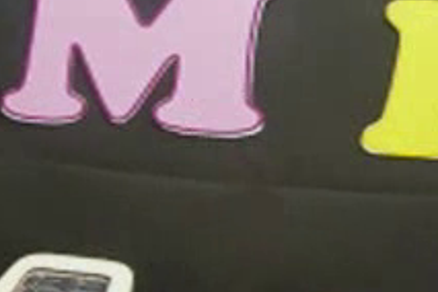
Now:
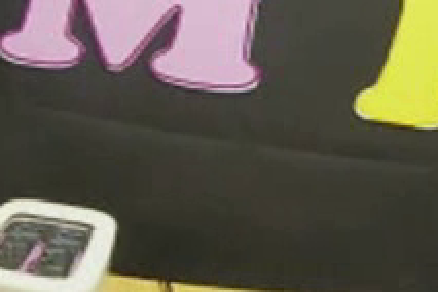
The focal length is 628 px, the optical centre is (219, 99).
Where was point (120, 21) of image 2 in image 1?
[119, 73]
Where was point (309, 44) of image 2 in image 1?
[309, 83]
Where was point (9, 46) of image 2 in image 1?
[12, 104]
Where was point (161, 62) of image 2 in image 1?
[164, 112]
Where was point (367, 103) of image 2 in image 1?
[374, 138]
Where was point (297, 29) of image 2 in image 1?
[295, 70]
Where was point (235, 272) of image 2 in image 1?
out of view
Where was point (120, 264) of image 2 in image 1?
out of view
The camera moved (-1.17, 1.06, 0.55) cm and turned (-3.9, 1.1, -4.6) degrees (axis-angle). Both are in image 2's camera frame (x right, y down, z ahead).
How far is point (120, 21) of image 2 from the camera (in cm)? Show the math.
In image 1: (119, 73)
Lens distortion: too large to triangulate
Estimated depth: about 82.4 cm
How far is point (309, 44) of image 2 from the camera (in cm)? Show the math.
In image 1: (309, 83)
Lens distortion: too large to triangulate
Estimated depth: about 84.9 cm
